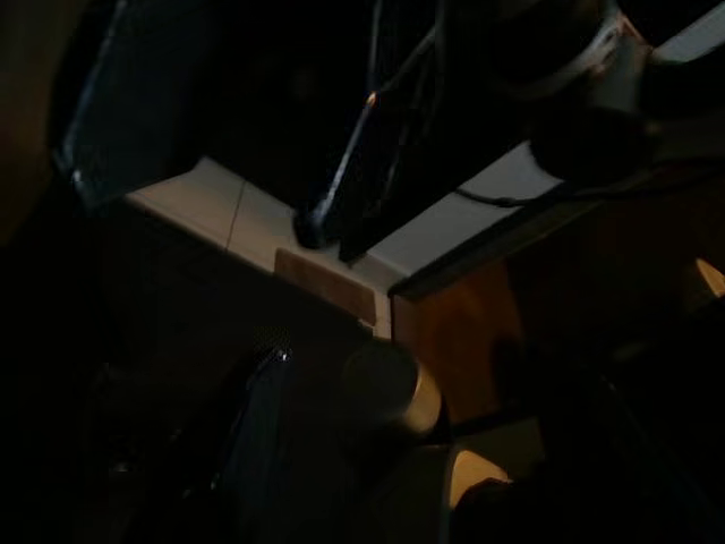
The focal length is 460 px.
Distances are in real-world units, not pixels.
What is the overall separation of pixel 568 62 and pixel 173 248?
0.812 meters

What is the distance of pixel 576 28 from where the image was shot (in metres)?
0.211

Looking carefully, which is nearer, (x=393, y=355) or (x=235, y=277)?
(x=393, y=355)

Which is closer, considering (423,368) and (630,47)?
(630,47)

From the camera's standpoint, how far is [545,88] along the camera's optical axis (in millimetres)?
233

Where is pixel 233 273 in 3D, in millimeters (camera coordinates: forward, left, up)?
(899, 253, -6)

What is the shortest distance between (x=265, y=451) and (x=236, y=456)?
0.54 inches

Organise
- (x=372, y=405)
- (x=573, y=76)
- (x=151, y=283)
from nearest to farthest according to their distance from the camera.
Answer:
1. (x=573, y=76)
2. (x=372, y=405)
3. (x=151, y=283)

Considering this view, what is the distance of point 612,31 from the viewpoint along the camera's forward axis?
21.1 centimetres

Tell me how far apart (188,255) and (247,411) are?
872 mm

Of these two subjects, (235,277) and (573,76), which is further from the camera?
(235,277)

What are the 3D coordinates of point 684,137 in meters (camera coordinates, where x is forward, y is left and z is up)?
(0.223, -0.159, 0.065)

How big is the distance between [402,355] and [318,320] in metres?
0.565

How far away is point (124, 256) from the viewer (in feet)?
2.802

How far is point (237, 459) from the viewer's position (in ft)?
0.234

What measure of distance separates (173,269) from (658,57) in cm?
82.1

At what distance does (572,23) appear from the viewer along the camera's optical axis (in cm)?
20.9

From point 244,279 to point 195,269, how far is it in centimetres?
9.3

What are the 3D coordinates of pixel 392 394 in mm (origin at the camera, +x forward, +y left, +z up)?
(336, -22, -91)

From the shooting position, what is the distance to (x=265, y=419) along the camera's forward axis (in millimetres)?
85

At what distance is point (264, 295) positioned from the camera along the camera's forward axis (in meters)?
0.897

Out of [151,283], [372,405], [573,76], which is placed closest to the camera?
[573,76]

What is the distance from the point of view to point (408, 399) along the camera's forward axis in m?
0.333
